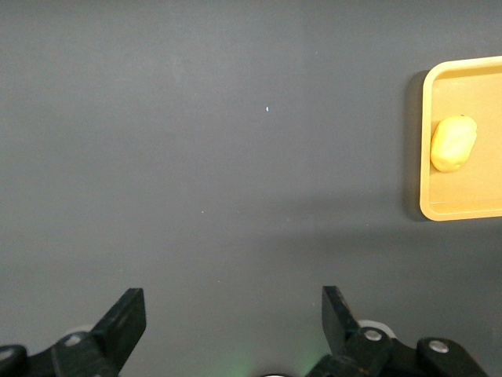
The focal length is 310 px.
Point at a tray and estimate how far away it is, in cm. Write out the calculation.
Pixel: (460, 86)
Opposite edges: (460, 60), (460, 218)
Apparent span = 218 - 60 = 158 px
Real span ~ 26.1 cm
Depth = focal length * real span / apparent span = 310 * 26.1 / 158 = 51.2 cm
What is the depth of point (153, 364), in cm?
66.3
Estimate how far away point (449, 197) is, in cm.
54.6
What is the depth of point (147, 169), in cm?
55.5
